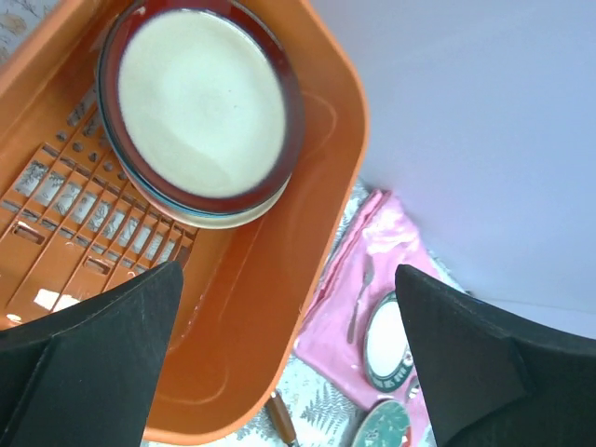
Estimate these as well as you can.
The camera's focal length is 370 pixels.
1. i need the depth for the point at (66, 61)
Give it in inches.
around 12.9 inches
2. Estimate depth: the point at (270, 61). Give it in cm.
around 38.4 centimetres
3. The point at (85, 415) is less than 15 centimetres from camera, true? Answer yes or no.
yes
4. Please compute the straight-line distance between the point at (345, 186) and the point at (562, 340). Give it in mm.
around 318 millimetres
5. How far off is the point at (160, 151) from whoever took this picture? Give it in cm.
around 32.4 centimetres
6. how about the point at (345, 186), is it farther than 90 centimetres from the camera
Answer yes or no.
no
